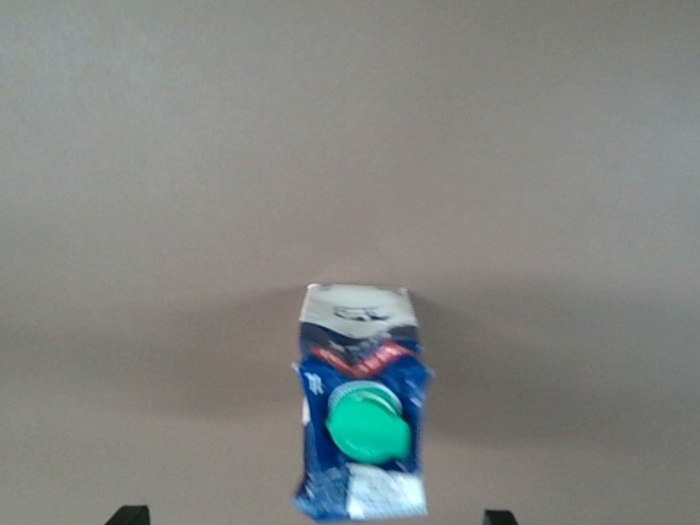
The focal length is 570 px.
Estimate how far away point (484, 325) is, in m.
0.437
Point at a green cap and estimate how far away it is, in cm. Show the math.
Pixel: (366, 426)
Opposite edges: (368, 381), (368, 463)
Size in pixels = 463 − 381 = 82 px
Physical size ≈ 3.7 cm
Depth = focal length × physical size ÷ size in pixels = 570 × 3.7 ÷ 82 = 25.7 cm
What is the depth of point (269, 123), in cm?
40.0
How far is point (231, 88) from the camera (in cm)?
39.4
